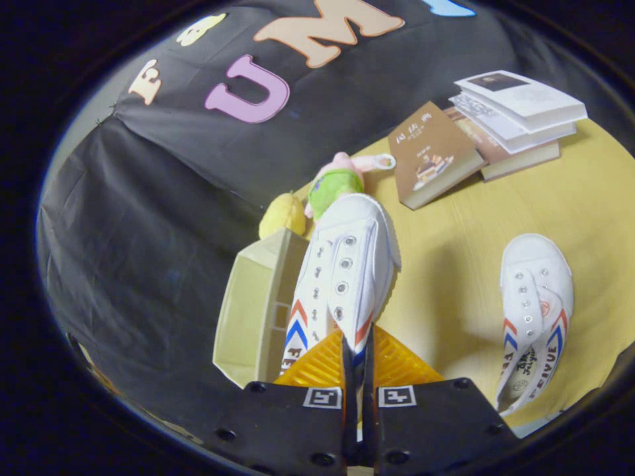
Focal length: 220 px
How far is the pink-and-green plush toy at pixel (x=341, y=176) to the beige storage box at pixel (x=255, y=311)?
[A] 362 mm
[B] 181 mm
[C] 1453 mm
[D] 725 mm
[A]
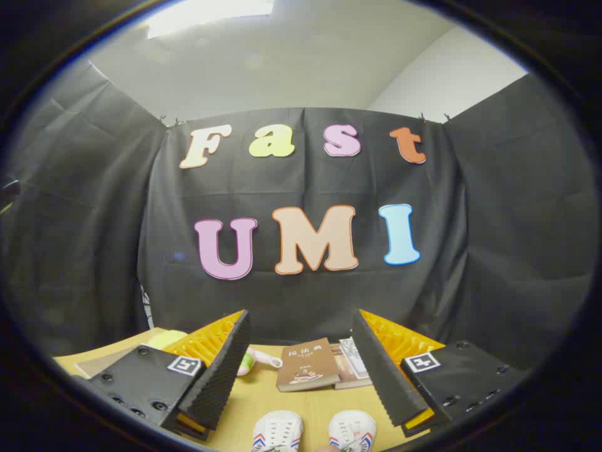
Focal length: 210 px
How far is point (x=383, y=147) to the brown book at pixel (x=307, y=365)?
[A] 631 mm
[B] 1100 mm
[B]
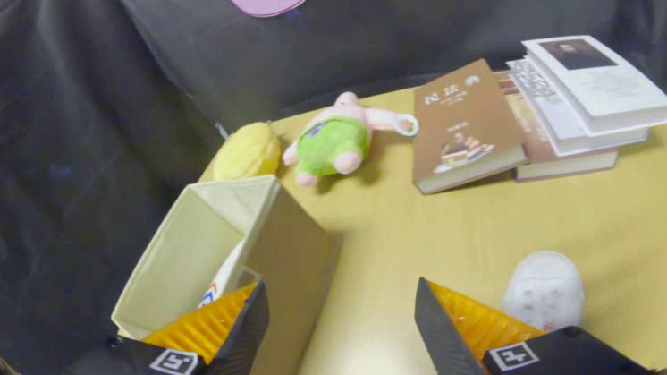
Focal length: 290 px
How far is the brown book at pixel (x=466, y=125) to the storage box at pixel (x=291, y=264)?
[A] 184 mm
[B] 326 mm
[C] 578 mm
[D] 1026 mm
[B]
